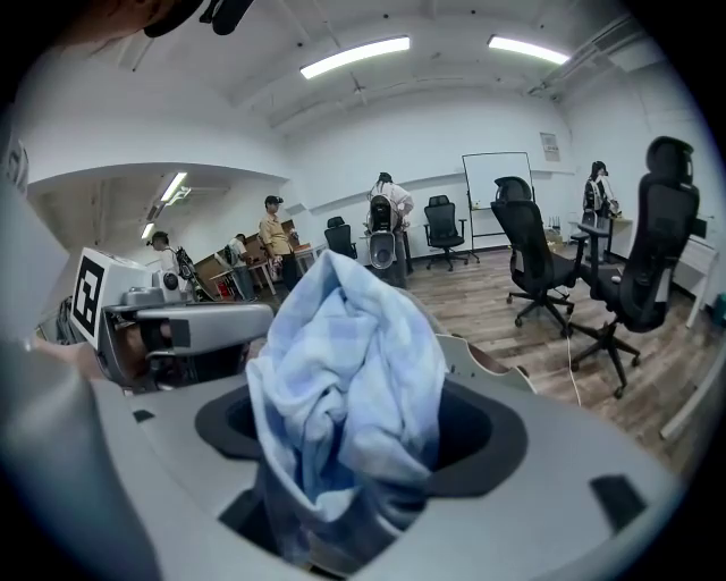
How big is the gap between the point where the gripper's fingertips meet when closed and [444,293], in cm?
198.7

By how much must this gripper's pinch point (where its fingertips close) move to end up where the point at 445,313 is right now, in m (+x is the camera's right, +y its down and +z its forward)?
(0.839, 0.161, 1.382)

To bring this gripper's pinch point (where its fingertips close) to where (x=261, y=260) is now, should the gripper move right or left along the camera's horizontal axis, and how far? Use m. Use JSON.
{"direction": "left", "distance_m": 2.160}

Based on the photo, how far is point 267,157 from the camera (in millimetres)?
2117

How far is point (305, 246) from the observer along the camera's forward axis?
10.271 ft

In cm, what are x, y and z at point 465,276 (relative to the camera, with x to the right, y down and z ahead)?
(145.0, -19.3, 204.2)

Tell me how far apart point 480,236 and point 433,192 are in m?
1.082

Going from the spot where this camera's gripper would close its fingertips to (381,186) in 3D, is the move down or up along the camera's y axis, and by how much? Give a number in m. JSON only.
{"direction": "up", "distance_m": 1.274}

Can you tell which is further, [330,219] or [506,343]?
[330,219]

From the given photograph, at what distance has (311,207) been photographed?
3.072 meters

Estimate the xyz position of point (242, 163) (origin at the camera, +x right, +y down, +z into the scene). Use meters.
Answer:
(-1.484, -1.656, 1.683)

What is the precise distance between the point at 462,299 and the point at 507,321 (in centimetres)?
53.7

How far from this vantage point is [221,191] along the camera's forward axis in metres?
3.151

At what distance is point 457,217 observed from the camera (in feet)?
8.446

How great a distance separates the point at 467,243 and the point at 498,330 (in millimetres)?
2139

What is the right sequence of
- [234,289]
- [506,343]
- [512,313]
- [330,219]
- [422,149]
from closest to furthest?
[506,343]
[512,313]
[422,149]
[330,219]
[234,289]

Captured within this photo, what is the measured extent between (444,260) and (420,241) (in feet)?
1.792

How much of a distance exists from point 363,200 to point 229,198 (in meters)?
3.180

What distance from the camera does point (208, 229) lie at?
367.8cm

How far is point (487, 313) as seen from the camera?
1290mm

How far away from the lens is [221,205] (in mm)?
3325

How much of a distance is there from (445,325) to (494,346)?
43.6cm

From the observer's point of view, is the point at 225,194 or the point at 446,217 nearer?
the point at 446,217

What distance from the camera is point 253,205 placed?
3217 mm

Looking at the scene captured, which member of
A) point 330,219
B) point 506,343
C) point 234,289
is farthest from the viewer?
point 234,289

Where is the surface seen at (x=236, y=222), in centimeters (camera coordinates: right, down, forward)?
(-285.7, -162.5, 345.9)
